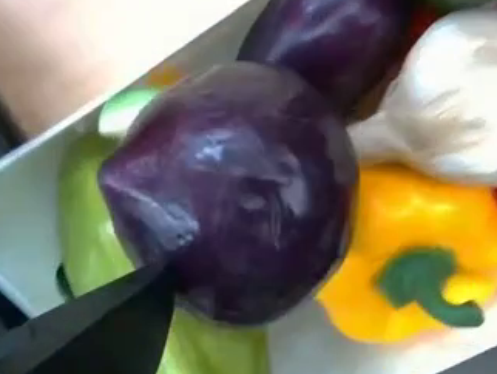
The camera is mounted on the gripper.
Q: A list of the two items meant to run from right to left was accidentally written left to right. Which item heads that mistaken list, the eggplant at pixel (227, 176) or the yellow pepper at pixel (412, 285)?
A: the eggplant
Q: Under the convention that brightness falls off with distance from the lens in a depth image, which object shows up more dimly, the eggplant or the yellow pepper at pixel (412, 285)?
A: the yellow pepper
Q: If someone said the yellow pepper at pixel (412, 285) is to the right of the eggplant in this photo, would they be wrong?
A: no
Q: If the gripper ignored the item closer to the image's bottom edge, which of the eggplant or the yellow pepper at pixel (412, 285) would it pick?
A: the eggplant
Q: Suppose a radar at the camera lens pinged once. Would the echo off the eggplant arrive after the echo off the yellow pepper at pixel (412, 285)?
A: no
